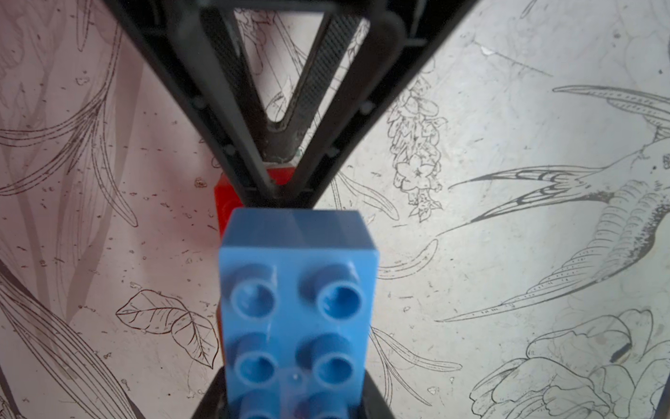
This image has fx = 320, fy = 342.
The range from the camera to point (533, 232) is 194 millimetres.
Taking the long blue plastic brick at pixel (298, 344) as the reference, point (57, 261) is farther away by 92 millimetres.
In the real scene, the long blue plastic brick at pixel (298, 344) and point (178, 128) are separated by 124 millimetres, point to point.
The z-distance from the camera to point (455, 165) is 174 millimetres.
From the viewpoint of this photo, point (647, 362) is 236 millimetres away.
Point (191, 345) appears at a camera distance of 187 millimetres.
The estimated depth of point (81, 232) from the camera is 156 millimetres.
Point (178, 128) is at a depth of 148 millimetres.
